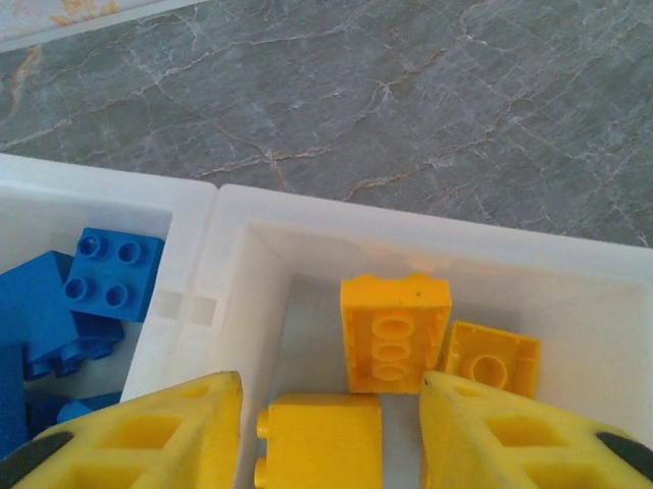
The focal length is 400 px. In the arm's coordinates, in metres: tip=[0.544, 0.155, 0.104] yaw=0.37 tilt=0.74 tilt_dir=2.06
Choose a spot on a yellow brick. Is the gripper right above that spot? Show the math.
Yellow brick: at (316, 444)
Spot straight below the gripper: (347, 378)
Offset right in the picture: about -0.010 m
Offset up in the picture: about -0.021 m
Picture right, in the arm's axes = (cos(yaw), sin(yaw)) = (cos(0.37), sin(0.37)) = (0.932, 0.362)
Picture up, in the arm's axes = (-sin(yaw), cos(yaw)) = (-0.362, 0.932)
Move = offset right * picture right + offset up * picture up = -0.010 * (0.932, 0.362) + (-0.021) * (-0.362, 0.932) = (-0.002, -0.023) m
New position = tip + move = (0.544, 0.155) + (-0.002, -0.023) = (0.542, 0.132) m
Length of the move = sqrt((-0.002)^2 + (-0.023)^2) = 0.023 m
Lined up (within 0.02 m)? 0.023 >= 0.02, so no
